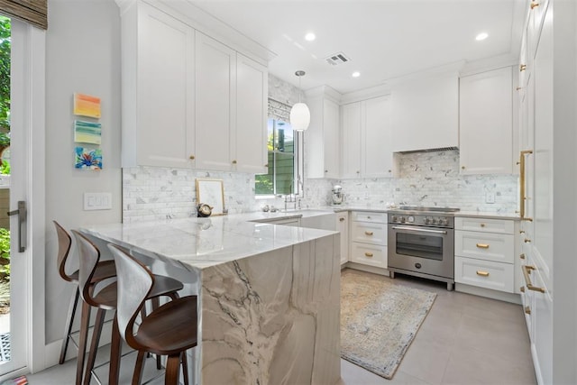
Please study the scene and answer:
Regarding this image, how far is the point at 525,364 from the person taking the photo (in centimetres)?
188

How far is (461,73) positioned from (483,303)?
2805mm

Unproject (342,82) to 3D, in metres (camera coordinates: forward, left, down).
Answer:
(4.07, -0.81, -1.66)

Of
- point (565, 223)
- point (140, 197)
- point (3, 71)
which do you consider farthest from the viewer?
point (140, 197)

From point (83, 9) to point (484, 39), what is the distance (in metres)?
3.76

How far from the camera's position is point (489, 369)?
184cm

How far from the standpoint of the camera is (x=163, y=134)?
2227 millimetres

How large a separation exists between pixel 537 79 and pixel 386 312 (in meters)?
2.21

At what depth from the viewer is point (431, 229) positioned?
3.41 meters

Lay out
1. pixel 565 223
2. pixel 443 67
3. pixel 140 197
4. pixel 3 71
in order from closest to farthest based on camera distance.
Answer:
pixel 565 223
pixel 3 71
pixel 140 197
pixel 443 67

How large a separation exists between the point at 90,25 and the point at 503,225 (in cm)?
431

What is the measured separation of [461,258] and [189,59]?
11.9ft

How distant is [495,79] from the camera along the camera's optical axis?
3.28 metres

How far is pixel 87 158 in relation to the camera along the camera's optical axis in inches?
80.2

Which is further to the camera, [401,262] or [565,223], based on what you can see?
[401,262]

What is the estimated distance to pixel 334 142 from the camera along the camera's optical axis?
4465 millimetres

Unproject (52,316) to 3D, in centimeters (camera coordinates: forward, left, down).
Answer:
(191, 167, 87)

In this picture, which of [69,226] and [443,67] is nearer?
[69,226]

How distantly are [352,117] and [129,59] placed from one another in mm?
3324

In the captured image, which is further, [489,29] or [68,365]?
[489,29]

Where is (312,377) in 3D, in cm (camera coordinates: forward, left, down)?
(146, -13, 100)

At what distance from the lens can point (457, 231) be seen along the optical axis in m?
3.23

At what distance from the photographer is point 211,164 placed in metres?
2.61
